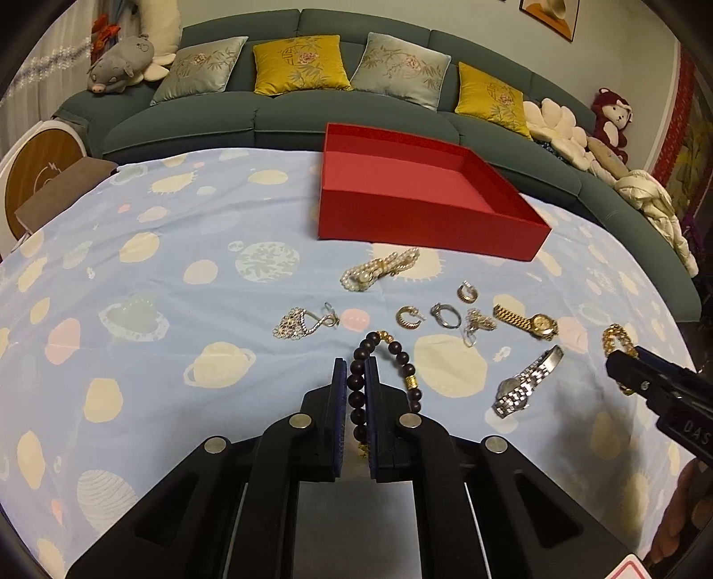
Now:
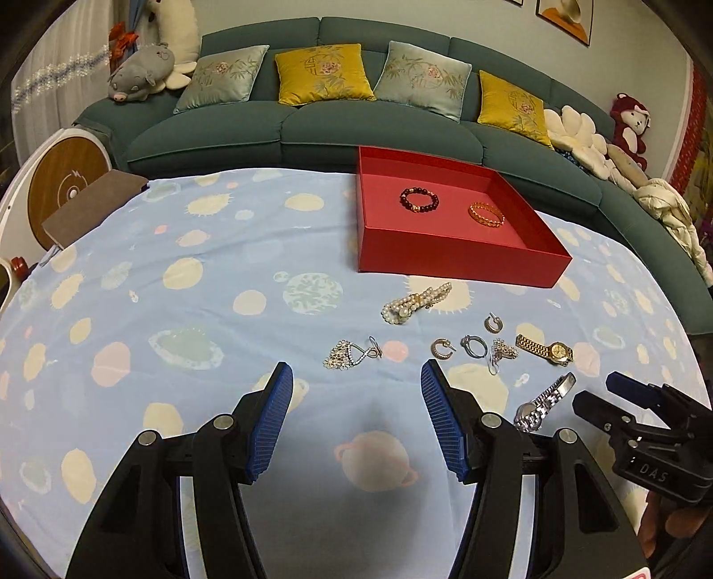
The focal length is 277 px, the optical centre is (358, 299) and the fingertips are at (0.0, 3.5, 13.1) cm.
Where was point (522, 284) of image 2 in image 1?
[498, 256]
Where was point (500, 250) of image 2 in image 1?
[472, 216]
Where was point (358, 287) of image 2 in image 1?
[317, 254]
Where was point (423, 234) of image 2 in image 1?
[386, 196]
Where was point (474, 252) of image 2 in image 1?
[444, 219]
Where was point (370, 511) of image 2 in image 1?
[331, 508]
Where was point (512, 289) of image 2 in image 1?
[488, 260]
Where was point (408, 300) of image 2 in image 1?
[370, 265]
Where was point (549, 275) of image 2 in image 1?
[528, 247]
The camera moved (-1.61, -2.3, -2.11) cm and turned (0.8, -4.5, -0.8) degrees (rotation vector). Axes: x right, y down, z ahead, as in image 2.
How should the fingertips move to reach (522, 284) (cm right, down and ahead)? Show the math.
In image 1: (498, 256)
Lens distortion: too large to triangulate
Depth: about 26.9 cm
Right of the camera: about 18.2 cm
Down from the camera: about -1.6 cm
Offset = (right, down, depth) - fingertips = (18.2, -1.6, 26.9) - (0.0, 3.5, 13.1) = (18.2, -5.1, 13.8) cm
Is that point where the fingertips would close? no
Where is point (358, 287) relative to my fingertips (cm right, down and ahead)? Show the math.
In image 1: (317, 254)
Lens distortion: small
With the camera's turn undone = (317, 254) rotated by (-0.8, 4.5, 0.8) degrees = (340, 258)
Disparity in y = 258 - 287 = -29 px
Pixels from centre = 258 - 299 = -41 px
Depth = (focal length * move down - pixels from centre * move ahead) / disparity = (277 * (-2.3) - (-41) * (-2.11)) / (-29) = (-637.1 - 86.51) / (-29) = -723.61 / (-29) = 25.0 cm
Right of the camera = (x - centre x) * depth / focal length = (358 - 358) * 25.0 / 277 = 0.0 cm
Down from the camera = (y - centre y) * depth / focal length = (287 - 299) * 25.0 / 277 = -1.1 cm
Offset = (right, down, depth) - fingertips = (0.0, -1.1, 25.0) - (0.0, 3.5, 13.1) = (0.0, -4.6, 11.9) cm
Is that point where the fingertips would close? no
